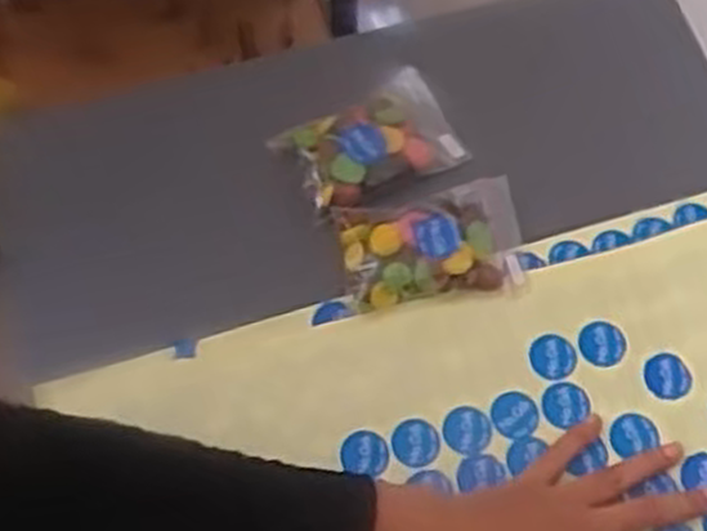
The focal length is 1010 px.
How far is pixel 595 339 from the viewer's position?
2.042 ft

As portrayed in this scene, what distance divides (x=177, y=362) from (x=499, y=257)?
21.1cm

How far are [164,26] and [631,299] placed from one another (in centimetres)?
98.8

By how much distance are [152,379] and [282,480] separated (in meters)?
0.13

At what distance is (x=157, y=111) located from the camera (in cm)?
73.6

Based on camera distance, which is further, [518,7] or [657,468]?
[518,7]

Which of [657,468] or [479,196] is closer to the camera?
[657,468]

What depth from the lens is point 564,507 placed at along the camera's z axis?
1.849ft

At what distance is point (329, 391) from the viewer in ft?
2.00

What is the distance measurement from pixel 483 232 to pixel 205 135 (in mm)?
237

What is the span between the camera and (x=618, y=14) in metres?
0.69

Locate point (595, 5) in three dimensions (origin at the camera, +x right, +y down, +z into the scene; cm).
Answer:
(16.7, -17.9, 69.7)

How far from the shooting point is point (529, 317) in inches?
24.51

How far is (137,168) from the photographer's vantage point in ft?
2.50

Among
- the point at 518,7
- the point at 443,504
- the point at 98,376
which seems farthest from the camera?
the point at 518,7

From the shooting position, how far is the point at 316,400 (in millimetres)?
609

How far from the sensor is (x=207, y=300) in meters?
0.82

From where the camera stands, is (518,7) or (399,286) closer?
(399,286)

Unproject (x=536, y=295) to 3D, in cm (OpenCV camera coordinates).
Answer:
(11.4, 1.9, 62.9)

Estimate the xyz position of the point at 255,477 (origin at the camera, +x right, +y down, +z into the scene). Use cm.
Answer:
(-5.0, 10.8, 51.5)

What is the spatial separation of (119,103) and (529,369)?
1.157ft

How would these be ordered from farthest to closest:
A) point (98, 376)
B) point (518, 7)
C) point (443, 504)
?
point (518, 7), point (98, 376), point (443, 504)

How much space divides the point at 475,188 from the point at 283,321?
0.490ft
